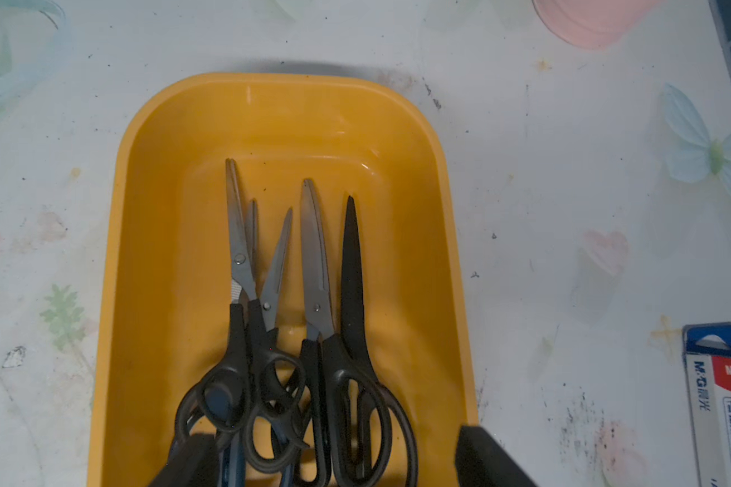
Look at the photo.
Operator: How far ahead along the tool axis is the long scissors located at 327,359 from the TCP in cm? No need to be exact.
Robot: It's 10 centimetres.
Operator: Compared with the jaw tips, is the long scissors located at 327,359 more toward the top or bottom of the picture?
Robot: The long scissors located at 327,359 is nearer the top of the picture than the jaw tips.
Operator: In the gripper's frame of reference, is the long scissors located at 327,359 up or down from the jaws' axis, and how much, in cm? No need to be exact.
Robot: You'd move 7 centimetres down.
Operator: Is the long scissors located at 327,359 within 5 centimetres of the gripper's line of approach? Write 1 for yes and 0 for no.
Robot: 0
